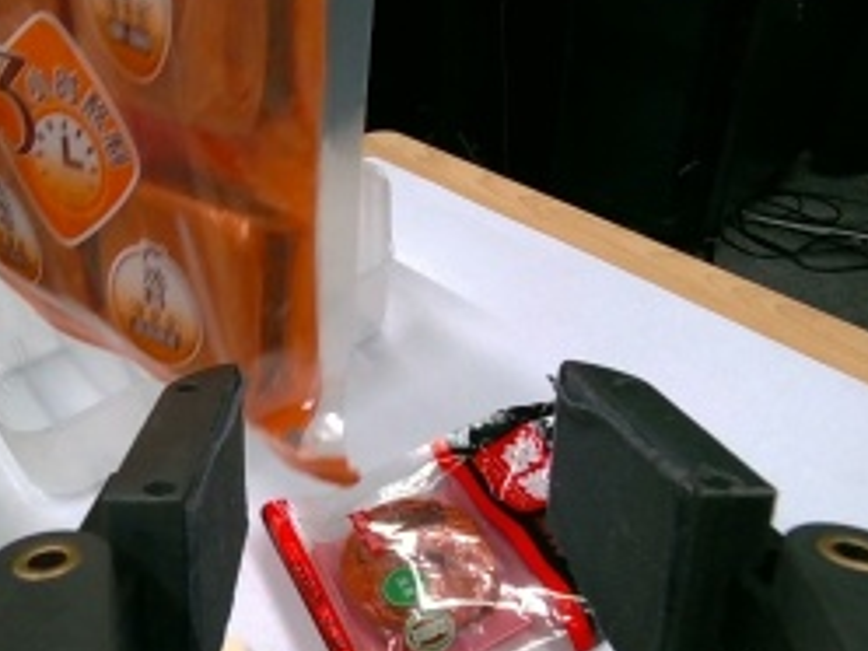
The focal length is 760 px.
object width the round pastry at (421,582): 62 millimetres
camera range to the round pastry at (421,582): 286 millimetres
